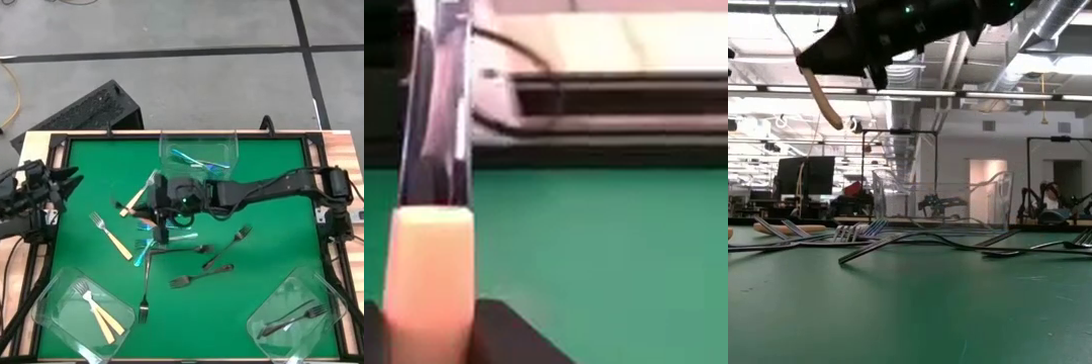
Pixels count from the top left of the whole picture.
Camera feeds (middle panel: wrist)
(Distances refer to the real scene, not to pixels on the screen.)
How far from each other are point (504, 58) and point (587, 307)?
0.623ft

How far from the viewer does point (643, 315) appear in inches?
15.64

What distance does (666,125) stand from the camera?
0.498 meters

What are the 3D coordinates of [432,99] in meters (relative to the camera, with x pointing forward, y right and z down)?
(0.104, -0.015, -0.011)

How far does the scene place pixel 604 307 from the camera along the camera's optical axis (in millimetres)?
397

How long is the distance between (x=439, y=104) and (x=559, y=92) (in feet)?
1.276

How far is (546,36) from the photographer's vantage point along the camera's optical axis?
0.556 m

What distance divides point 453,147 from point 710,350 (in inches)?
12.10

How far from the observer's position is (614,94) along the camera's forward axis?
0.501 meters

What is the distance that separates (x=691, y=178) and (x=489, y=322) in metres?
0.399

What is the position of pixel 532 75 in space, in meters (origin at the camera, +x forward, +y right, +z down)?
(0.497, -0.010, -0.066)

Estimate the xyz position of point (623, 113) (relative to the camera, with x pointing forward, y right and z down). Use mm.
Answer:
(502, 43, -41)

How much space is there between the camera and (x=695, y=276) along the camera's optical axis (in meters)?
0.423

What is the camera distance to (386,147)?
445 millimetres

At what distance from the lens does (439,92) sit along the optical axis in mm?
104

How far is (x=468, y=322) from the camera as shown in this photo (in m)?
0.098
